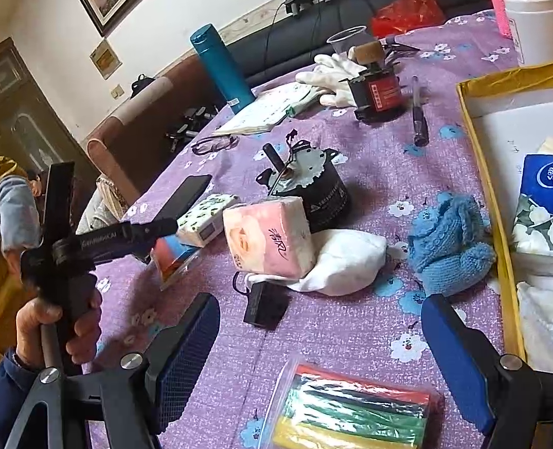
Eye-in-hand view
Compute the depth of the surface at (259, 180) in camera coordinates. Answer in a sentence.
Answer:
The surface at (259, 180) lies at roughly 278 mm from the camera.
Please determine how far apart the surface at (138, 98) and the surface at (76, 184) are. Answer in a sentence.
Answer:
The surface at (76, 184) lies at a distance from the surface at (138, 98) of about 1294 mm.
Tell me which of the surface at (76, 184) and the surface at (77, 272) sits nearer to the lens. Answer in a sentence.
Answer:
Comparing the surface at (76, 184) with the surface at (77, 272), the nearer to the camera is the surface at (77, 272).
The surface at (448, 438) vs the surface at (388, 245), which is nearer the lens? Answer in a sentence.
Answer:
Comparing the surface at (448, 438) and the surface at (388, 245), the smaller distance from the camera belongs to the surface at (448, 438).
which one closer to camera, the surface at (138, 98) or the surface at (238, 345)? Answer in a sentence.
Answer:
In the comparison between the surface at (138, 98) and the surface at (238, 345), the closer to the camera is the surface at (238, 345).
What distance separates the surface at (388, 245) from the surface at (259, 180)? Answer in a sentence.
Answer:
The surface at (259, 180) lies at a distance from the surface at (388, 245) of about 126 mm.
